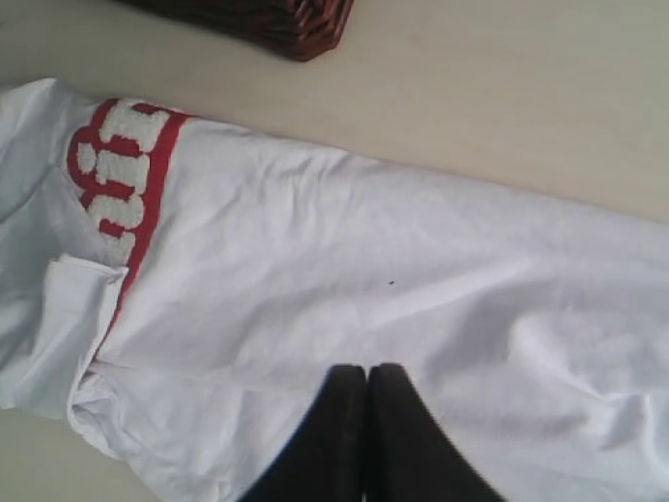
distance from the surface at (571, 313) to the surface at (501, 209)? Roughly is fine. About 6 cm.
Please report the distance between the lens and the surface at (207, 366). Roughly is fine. I'd estimate 36 cm.
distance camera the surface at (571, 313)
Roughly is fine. 30 cm, roughly.
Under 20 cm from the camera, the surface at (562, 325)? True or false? False.
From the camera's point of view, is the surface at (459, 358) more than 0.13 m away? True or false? True.
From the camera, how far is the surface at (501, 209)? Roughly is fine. Close to 33 cm.
